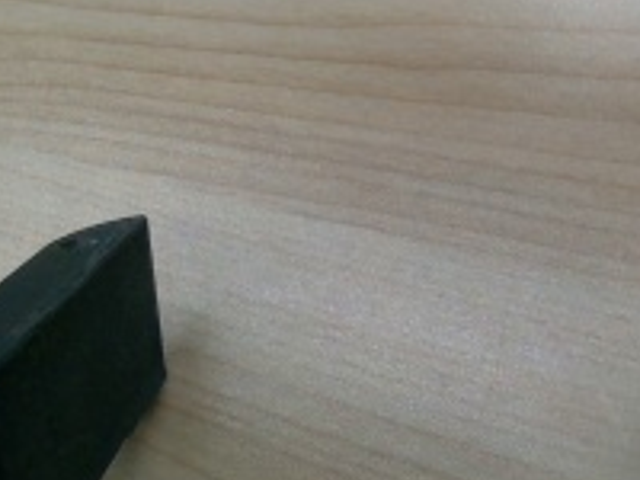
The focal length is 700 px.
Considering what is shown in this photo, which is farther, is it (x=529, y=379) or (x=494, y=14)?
(x=494, y=14)

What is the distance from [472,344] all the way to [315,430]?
0.03 metres

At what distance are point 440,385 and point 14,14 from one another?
10.6cm

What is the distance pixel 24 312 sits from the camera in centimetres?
6.9

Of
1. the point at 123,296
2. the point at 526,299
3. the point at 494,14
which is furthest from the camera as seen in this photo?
the point at 494,14

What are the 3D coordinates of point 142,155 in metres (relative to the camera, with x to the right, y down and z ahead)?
(-0.030, -0.014, 0.121)

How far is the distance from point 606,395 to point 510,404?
0.045 feet

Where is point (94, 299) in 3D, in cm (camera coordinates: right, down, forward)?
(-2.3, 0.6, 7.6)

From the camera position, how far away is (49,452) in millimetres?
70

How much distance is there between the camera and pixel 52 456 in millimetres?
70

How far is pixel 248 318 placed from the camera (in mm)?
107

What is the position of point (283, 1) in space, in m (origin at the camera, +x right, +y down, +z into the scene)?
(-0.007, -0.046, 0.133)

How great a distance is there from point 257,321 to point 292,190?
0.074ft

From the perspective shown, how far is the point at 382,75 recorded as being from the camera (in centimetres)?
12.3

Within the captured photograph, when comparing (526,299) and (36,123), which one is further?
(36,123)

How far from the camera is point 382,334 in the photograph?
103 millimetres

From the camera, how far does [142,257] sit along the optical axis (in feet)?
0.29

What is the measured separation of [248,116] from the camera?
122 millimetres

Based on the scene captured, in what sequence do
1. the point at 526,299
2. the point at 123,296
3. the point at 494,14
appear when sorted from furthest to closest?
the point at 494,14 → the point at 526,299 → the point at 123,296

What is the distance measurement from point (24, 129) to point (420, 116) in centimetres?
6.9

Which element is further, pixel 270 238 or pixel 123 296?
pixel 270 238

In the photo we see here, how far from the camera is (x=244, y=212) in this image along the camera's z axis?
0.11 meters

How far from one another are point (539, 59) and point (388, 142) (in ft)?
0.11
